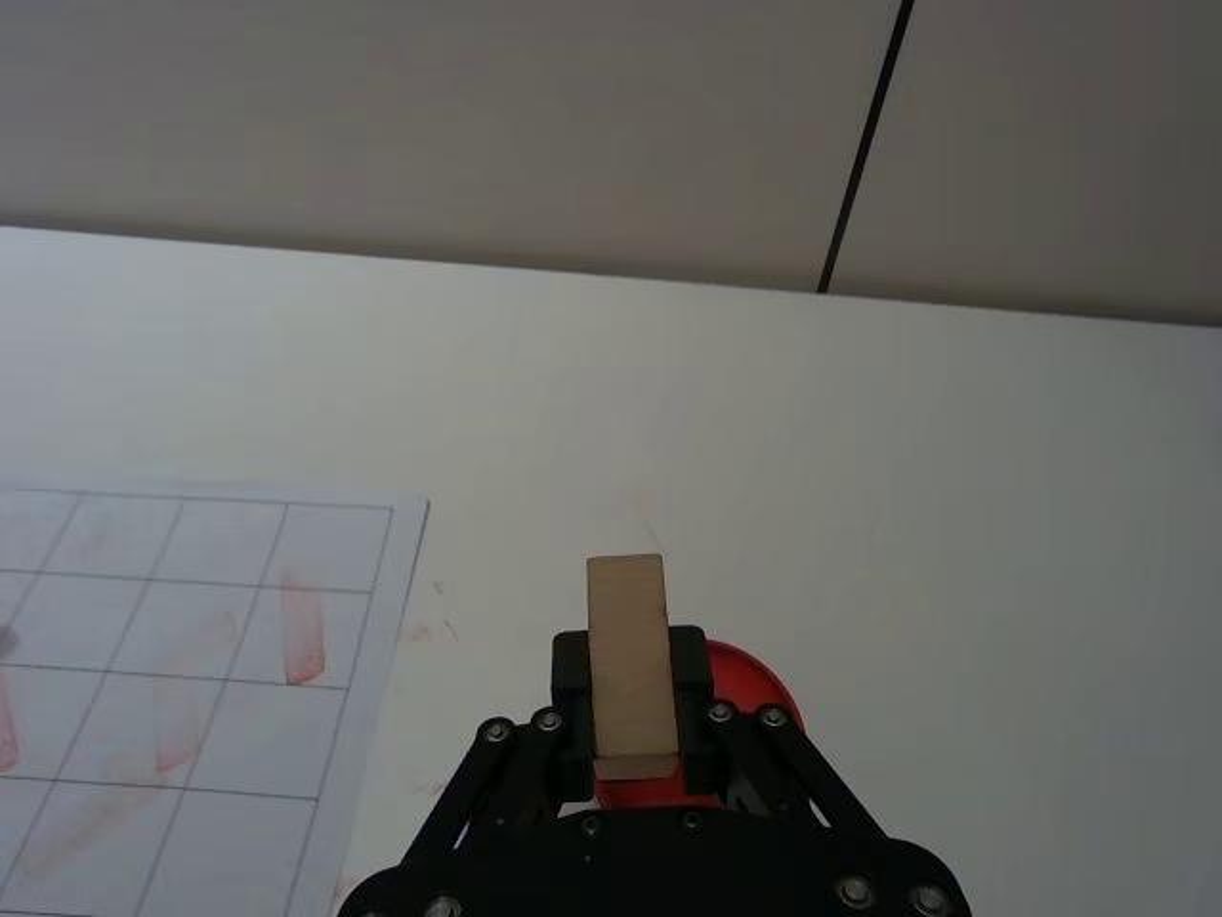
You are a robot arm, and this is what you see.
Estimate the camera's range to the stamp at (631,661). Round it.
~16 cm.
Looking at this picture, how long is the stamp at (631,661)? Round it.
~5 cm.
